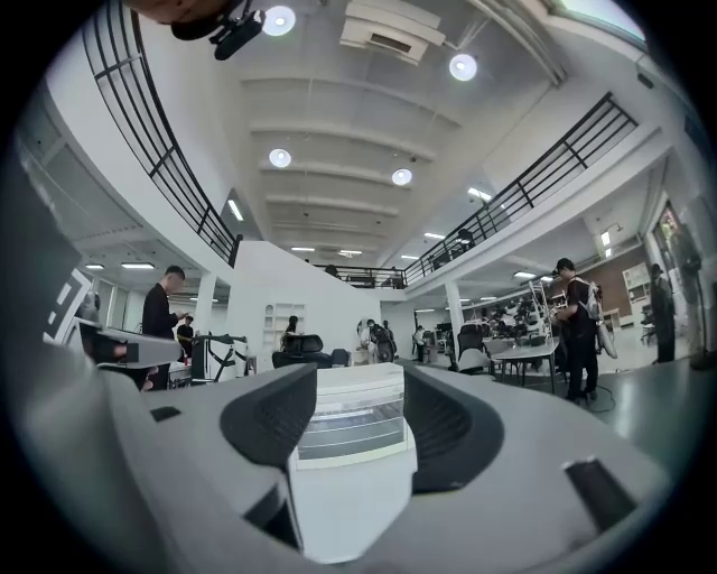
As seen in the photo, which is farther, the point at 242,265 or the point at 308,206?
the point at 308,206

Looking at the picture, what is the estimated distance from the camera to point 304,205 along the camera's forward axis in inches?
261.12

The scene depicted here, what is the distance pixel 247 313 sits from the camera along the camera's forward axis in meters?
3.714

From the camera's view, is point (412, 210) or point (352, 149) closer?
point (352, 149)

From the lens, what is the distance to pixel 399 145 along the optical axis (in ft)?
13.580

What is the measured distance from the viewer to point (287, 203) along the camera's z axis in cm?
636.6

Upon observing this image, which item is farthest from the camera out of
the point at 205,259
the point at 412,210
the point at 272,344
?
the point at 412,210

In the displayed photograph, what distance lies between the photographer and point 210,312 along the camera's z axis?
2.868 m

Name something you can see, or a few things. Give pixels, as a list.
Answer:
- oven [353, 420]

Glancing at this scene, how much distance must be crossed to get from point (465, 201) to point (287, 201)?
7.052m

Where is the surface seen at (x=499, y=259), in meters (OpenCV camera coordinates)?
(3.066, -0.498, 3.079)

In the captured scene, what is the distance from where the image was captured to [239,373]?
2.730m

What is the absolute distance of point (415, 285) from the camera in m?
6.060

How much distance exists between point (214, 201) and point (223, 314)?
15.256 feet

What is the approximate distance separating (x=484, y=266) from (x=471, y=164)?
2.828 m

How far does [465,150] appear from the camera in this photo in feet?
11.609

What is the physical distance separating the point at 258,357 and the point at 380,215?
703.0cm

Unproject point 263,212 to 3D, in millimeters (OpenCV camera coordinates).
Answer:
(-3847, -2811, 6009)
